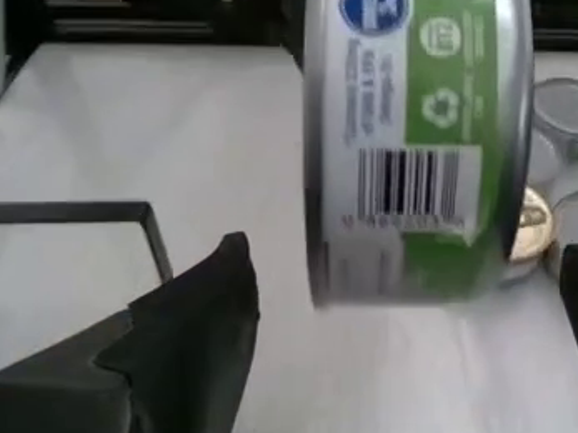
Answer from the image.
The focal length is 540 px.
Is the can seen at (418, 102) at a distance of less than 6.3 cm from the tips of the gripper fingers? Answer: yes
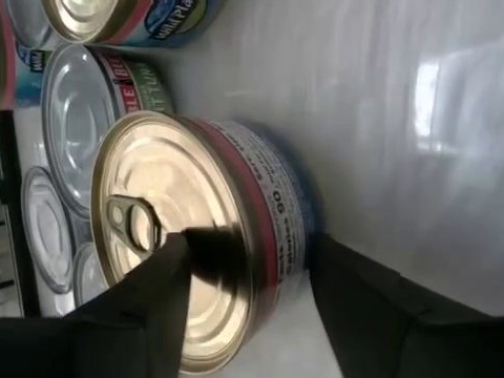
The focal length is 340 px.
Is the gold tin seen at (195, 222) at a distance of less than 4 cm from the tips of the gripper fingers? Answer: yes
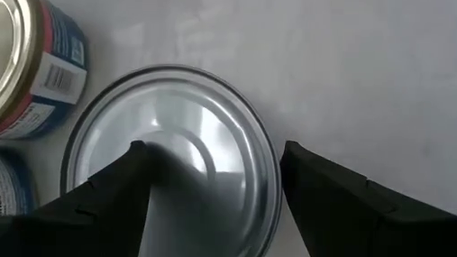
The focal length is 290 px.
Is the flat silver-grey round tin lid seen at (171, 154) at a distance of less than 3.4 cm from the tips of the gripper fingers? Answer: yes
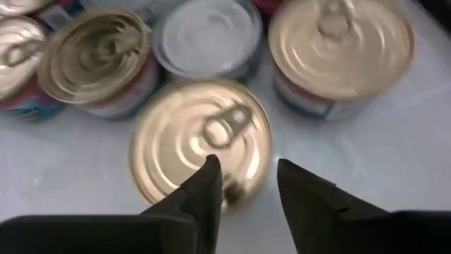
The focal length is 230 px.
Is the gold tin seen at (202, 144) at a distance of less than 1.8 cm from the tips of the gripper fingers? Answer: no
